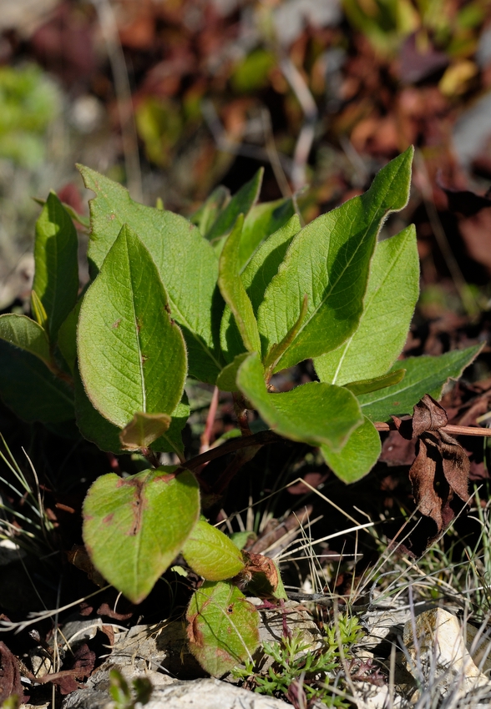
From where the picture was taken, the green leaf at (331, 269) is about 0.28 meters away.
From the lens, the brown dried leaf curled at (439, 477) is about 0.29 meters away.
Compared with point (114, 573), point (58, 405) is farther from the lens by 0.09 meters.
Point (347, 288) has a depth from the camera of 0.28 meters.
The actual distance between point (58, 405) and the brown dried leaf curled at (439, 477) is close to 0.14 meters.
